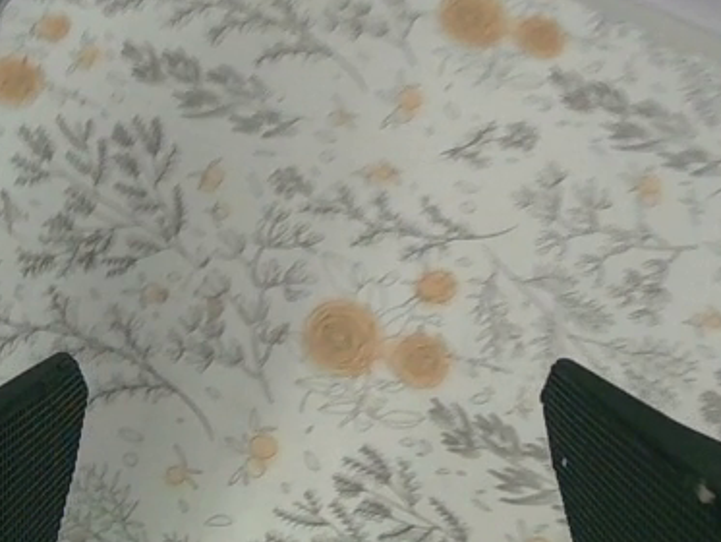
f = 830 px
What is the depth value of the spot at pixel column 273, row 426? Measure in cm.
Roughly 39.8 cm.

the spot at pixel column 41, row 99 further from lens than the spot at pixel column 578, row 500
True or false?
true

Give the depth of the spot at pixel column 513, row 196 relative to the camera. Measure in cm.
Estimated at 44.8 cm.

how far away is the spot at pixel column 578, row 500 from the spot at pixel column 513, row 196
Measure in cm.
About 32.7 cm, straight-line.

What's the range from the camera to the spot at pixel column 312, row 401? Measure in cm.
It's roughly 40.3 cm from the lens.

